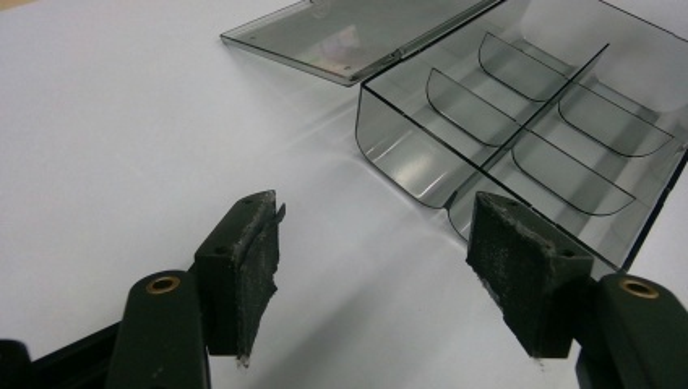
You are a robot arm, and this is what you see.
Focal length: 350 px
[request] Along the viewing direction, how far away is point (x=21, y=287)?
A. 0.30m
B. 0.14m
C. 0.64m
[reply] B. 0.14m
[request] What is the true 3D distance from point (x=80, y=240) to point (x=380, y=127)?
A. 0.14m
B. 0.09m
[reply] A. 0.14m
[request] Camera distance of point (x=46, y=342)?
A. 0.06m
B. 0.04m
C. 0.09m
D. 0.13m
[reply] D. 0.13m
[request] From where this photo was taken, how far away is point (x=81, y=287)?
A. 0.30m
B. 0.14m
C. 0.07m
D. 0.63m
[reply] B. 0.14m
[request] At what distance from the camera does point (x=255, y=300) appear?
A. 0.08m
B. 0.26m
C. 0.04m
D. 0.14m
[reply] A. 0.08m
[request] How far from the camera would you say point (x=177, y=15) is?
A. 0.49m
B. 0.25m
[reply] B. 0.25m
[request] What is the Euclidean distance between point (x=81, y=287) and point (x=255, y=300)?
A. 0.03m
B. 0.20m
C. 0.11m
D. 0.06m
[reply] C. 0.11m
[request] please estimate depth for point (x=380, y=127)
A. 0.08m
B. 0.04m
C. 0.17m
D. 0.02m
[reply] C. 0.17m
